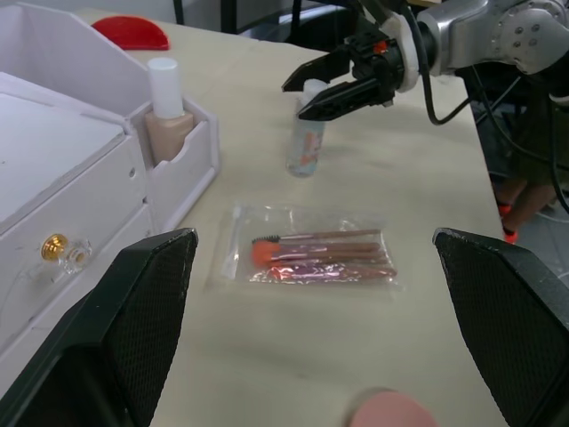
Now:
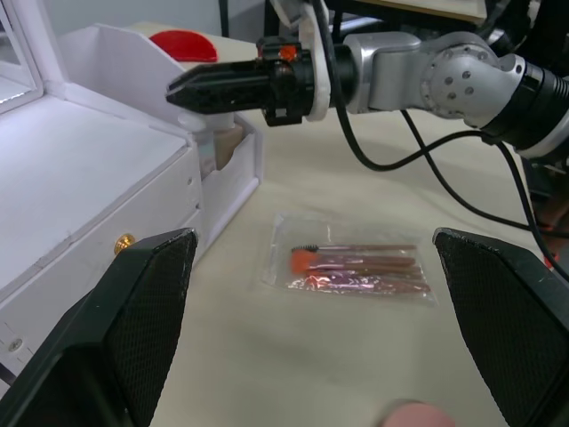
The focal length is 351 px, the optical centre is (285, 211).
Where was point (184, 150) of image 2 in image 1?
[121, 139]
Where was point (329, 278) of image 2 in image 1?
[292, 269]
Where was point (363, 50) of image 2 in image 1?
moved
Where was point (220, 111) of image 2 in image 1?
moved
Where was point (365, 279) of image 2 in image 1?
[330, 267]
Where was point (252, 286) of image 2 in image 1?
[211, 283]
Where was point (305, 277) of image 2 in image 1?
[267, 269]
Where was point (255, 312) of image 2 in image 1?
[215, 310]
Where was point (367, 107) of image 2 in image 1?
moved
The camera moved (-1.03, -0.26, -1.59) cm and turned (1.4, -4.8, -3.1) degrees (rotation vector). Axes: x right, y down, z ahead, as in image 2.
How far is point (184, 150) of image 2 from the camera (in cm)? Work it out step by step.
Same point in image 1: (121, 139)
Lens distortion: small
Corrected for the turn = (121, 139) rotated by (-1.4, 4.8, 3.1) degrees = (160, 143)
Parallax in x = 160 − 184 = -24 px
Pixels from centre = 160 − 285 = -125 px
Depth = (focal length × move right − pixels from centre × move ahead) / parallax = (351 × (-1.03) − (-125) × (-1.59)) / (-24) = (-361.53 − 198.75) / (-24) = -560.28 / (-24) = 23.3 cm
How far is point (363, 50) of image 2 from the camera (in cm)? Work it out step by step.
Same point in image 1: it moved, so can't triangulate
Estimated depth ≈ 24.6 cm
